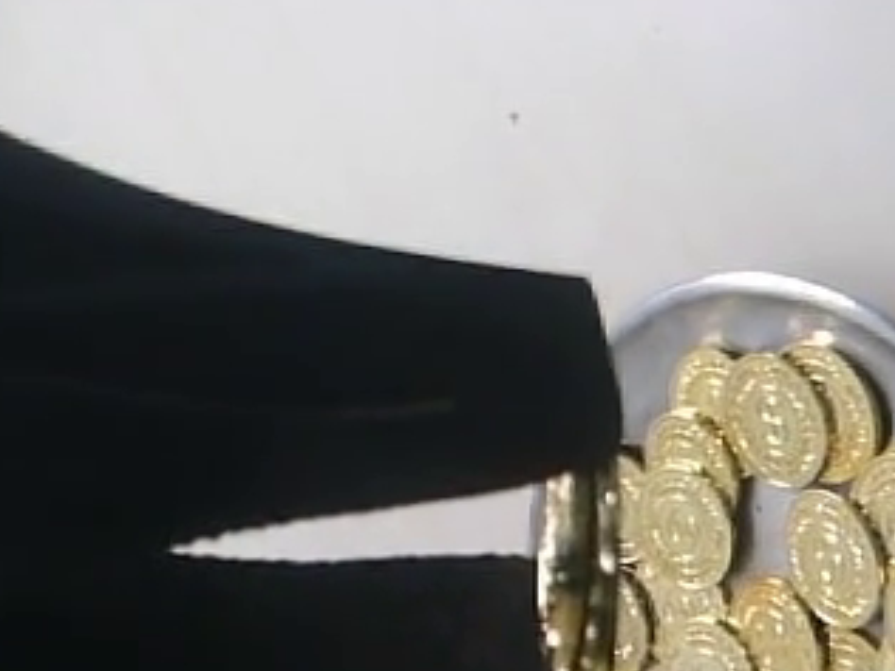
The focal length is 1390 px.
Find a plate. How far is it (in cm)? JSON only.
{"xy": [746, 312], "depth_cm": 33.1}
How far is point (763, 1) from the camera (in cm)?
32.0
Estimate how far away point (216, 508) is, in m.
0.126
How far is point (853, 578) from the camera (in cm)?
31.8
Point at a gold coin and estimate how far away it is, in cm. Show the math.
Location: (834, 547)
Edges: (835, 496), (835, 624)
Size in the image = 624 - 496 = 128 px
True size ≈ 3.1 cm
Distance = focal length * true size / size in the image = 1390 * 3.1 / 128 = 33.7 cm
